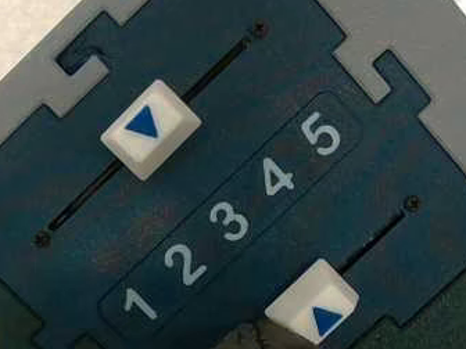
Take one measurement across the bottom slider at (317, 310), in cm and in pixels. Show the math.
True span: about 1.5 cm
Endpoints: (291, 284), (336, 329)
Span in the image = sqrt((336 - 291)^2 + (329 - 284)^2) = 64 px
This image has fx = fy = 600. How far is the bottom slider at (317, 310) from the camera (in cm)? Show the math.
Depth = focal length * true span / span in the image = 600 * 1.5 / 64 = 14.1 cm
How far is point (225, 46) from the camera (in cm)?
14.0
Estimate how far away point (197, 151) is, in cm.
14.3
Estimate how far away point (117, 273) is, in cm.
14.6
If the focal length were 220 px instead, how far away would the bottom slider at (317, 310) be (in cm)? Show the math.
Depth = focal length * true span / span in the image = 220 * 1.5 / 64 = 5.2 cm
